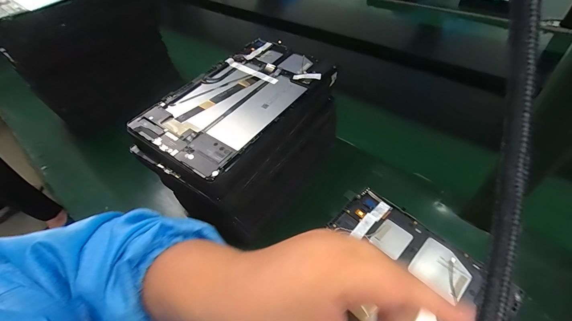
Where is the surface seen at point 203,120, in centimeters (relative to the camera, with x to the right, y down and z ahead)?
(-9.5, -4.6, 32.1)

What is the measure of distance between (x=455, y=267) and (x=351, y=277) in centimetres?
15.6

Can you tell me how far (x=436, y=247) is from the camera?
24.5cm

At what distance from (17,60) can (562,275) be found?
2.740ft

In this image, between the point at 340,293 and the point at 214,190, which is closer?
the point at 340,293

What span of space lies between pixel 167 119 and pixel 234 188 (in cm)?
11.6

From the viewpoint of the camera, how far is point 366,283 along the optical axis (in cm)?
12.9

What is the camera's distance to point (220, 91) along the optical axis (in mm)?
353

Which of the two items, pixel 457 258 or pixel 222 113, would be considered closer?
pixel 457 258

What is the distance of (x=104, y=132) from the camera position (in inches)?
21.56

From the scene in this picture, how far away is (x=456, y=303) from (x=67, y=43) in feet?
1.93

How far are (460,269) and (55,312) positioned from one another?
0.990 feet

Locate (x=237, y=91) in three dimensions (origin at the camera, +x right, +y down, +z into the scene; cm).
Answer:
(-6.1, -8.7, 35.3)

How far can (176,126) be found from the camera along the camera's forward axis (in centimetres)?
31.1

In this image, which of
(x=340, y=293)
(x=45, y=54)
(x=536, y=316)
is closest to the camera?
(x=340, y=293)

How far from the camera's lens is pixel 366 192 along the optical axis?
0.936ft

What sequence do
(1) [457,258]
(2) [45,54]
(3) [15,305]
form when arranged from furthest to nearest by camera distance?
(2) [45,54] > (1) [457,258] > (3) [15,305]

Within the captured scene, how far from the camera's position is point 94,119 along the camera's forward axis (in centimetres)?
57.1

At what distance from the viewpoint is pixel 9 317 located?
6.43 inches

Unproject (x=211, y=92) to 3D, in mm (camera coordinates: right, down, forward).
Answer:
(-94, -86, 353)

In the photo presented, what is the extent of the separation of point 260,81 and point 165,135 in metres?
0.14

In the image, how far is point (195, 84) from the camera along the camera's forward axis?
1.189 ft

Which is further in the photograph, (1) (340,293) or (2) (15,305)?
(2) (15,305)
